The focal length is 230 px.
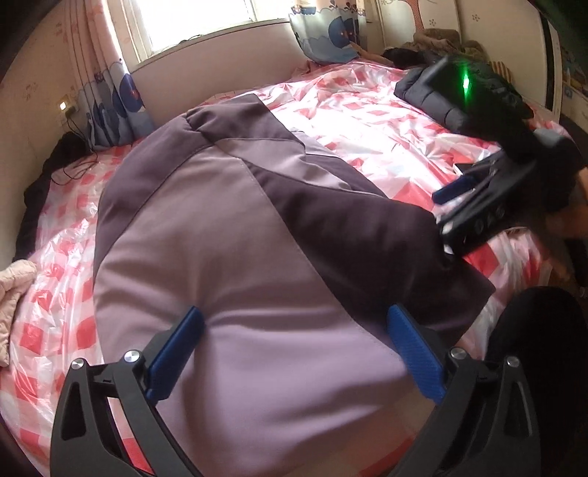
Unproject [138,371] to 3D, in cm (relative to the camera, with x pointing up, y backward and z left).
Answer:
(-4.5, -5.8, 5.6)

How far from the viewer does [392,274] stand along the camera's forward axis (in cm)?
11.1

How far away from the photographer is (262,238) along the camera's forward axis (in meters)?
0.123

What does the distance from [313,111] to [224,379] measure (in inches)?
27.28

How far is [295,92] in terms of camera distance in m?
0.743

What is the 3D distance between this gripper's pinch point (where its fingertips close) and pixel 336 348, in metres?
0.039

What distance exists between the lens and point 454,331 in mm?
96

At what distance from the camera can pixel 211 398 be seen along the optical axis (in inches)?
3.48

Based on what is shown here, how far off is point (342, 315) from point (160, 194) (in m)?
0.145

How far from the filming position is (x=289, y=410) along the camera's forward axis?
0.273 ft

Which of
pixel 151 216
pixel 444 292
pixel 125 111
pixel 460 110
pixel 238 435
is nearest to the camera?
pixel 238 435

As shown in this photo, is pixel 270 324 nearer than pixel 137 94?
Yes

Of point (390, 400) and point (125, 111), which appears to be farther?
point (125, 111)

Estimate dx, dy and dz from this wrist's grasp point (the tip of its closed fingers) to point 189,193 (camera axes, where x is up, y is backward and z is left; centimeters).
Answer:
(7.0, -0.8, 7.0)

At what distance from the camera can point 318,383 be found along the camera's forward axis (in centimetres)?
8.9

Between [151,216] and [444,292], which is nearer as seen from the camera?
[444,292]

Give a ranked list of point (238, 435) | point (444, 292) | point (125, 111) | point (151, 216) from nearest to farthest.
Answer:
point (238, 435), point (444, 292), point (151, 216), point (125, 111)

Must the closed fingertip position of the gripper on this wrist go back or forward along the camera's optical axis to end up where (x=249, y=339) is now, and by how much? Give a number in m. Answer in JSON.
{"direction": "back", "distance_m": 0.026}

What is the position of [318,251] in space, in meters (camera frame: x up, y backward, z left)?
(-0.003, -0.120, -0.012)

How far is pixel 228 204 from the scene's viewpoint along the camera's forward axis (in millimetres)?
132

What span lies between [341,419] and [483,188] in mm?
132

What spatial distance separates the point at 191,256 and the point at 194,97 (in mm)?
1146

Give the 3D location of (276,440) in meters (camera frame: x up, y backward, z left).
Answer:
(-0.088, -0.074, 0.008)

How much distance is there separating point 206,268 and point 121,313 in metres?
0.069

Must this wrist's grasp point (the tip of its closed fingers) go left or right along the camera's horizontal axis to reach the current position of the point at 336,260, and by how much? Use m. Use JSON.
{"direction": "right", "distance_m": 0.022}

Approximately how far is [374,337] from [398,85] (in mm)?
784

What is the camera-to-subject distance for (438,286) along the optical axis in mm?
104
